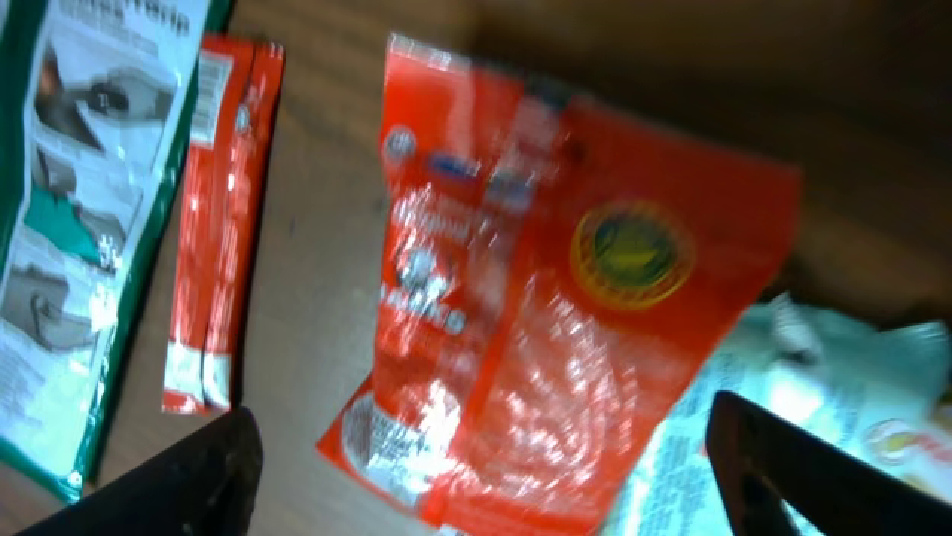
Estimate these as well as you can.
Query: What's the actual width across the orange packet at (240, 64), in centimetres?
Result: Around 2.9 centimetres, I'd say.
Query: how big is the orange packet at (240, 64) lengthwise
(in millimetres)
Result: Looks like 155 millimetres.
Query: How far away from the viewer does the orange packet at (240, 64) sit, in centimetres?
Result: It's roughly 17.9 centimetres from the lens.
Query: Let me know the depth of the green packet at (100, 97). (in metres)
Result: Maybe 0.186 metres.
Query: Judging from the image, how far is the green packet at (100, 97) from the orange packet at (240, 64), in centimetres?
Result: That's roughly 6.0 centimetres.
